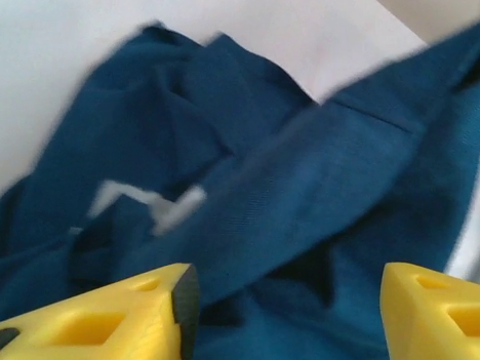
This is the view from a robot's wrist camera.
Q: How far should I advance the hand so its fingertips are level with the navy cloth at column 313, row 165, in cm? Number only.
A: 3.9
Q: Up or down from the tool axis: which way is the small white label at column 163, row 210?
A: down
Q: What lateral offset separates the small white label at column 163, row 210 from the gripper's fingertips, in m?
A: left: 0.105
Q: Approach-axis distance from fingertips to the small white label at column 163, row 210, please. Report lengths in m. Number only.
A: 0.212
